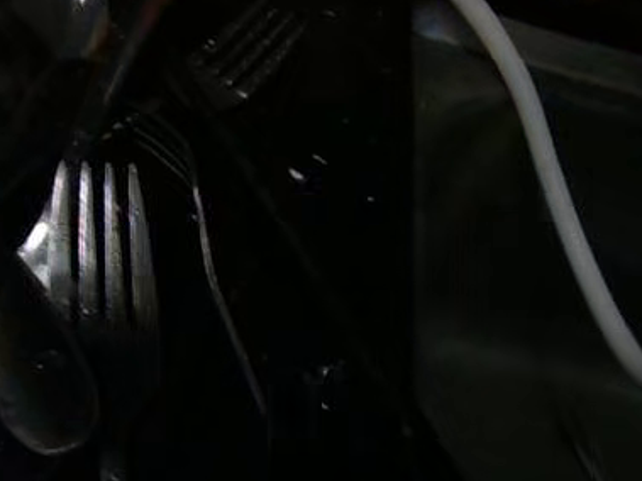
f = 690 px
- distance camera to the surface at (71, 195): 16.0 cm
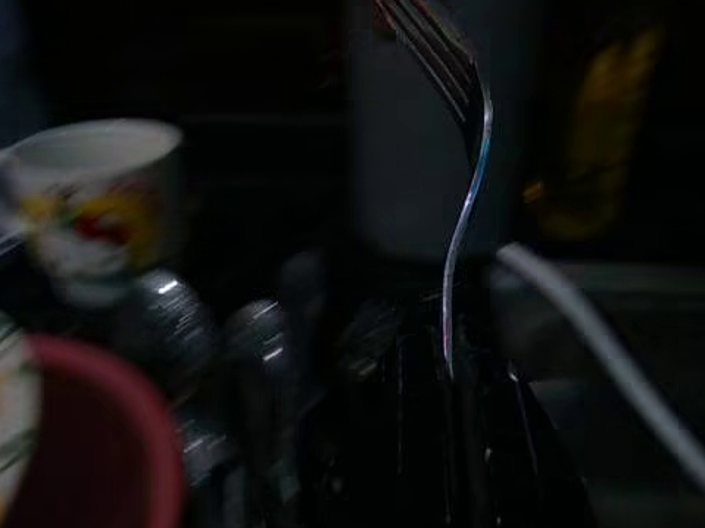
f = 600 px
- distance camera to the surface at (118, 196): 31.2 cm
